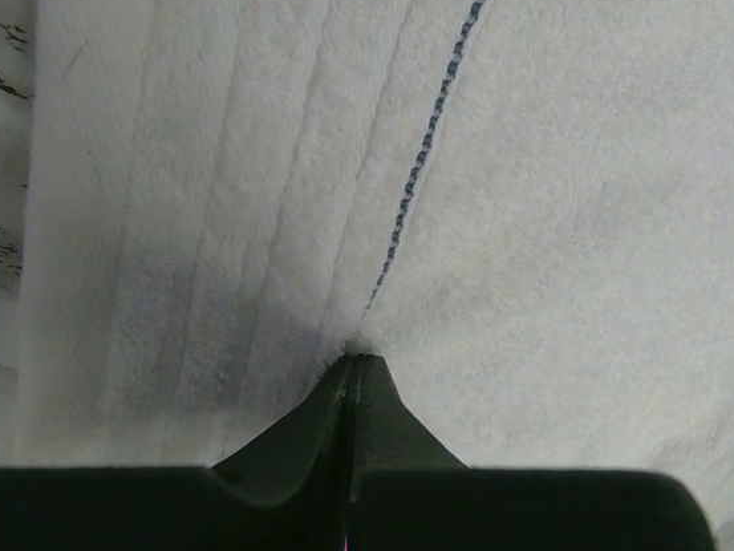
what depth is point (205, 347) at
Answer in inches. 5.0 inches
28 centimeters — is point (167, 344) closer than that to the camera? yep
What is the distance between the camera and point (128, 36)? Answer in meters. 0.090 meters
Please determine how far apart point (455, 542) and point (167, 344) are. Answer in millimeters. 104 millimeters
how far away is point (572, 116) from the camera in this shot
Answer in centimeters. 13.7 centimeters
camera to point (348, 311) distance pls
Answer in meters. 0.140 meters
